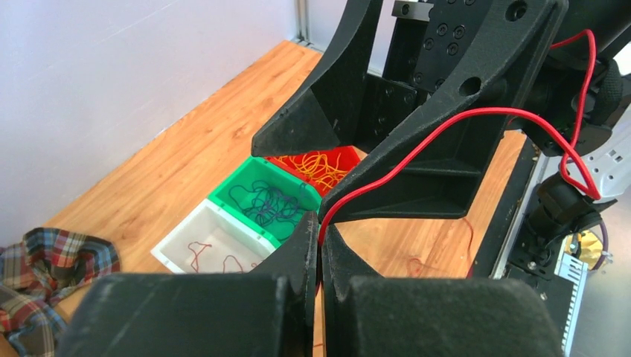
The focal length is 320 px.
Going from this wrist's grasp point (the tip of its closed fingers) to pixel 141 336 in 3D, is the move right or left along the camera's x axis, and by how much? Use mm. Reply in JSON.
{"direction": "left", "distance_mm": 16}

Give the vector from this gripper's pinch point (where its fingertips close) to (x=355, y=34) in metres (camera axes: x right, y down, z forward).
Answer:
(0.020, -0.102, 0.031)

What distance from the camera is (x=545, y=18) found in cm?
11.9

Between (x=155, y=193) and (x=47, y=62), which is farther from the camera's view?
(x=155, y=193)

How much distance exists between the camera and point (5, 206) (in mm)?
544

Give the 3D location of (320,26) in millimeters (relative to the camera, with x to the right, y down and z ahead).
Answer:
(-3, -463, 953)

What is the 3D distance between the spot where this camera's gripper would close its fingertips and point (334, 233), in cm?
3.3

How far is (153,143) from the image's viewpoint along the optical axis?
28.46 inches

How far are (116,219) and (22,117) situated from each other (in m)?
0.221

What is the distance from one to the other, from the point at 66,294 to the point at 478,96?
0.655 meters

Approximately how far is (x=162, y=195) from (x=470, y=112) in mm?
642

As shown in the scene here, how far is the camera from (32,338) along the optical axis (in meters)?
0.452

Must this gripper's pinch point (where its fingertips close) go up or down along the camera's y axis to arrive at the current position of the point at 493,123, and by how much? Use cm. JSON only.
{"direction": "up", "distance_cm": 4.4}

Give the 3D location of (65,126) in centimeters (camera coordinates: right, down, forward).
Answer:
(-45.5, -9.8, 56.3)

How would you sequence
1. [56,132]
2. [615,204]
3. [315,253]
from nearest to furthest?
[315,253]
[56,132]
[615,204]

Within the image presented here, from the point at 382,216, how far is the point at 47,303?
62.3cm

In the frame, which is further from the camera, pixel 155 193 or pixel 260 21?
pixel 260 21

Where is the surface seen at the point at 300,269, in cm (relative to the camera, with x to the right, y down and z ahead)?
(-0.5, 2.3, 8.4)

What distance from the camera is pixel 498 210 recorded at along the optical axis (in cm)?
61.9

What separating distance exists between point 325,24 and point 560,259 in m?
0.820

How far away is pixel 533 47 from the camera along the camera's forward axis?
0.123 m

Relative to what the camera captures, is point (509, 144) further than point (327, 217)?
Yes

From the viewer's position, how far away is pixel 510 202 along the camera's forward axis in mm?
628

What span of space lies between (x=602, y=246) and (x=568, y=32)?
0.587 m

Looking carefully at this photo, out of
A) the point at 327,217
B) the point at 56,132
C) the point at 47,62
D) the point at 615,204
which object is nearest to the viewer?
the point at 327,217

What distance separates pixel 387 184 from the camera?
13.7 cm

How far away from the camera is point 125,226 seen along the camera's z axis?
60.5 cm
